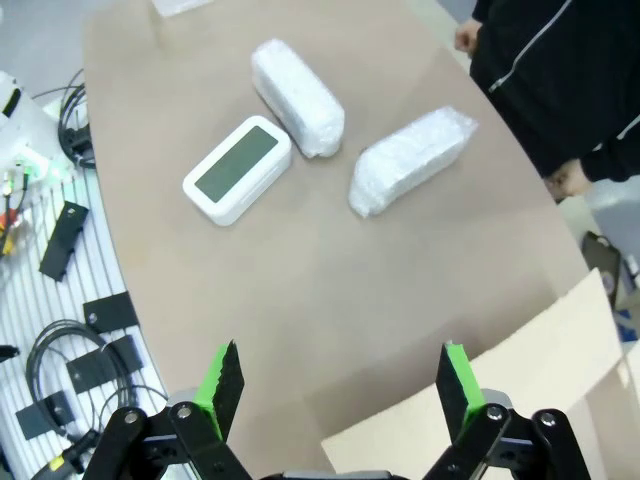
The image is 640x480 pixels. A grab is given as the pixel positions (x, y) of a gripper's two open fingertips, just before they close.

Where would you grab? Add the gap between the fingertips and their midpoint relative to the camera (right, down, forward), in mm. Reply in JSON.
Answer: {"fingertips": [[267, 110], [323, 80]], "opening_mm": 88, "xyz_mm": [-31, -197, 438]}

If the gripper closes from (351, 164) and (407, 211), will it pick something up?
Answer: No

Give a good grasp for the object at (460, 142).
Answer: [[392, 129], [433, 182]]

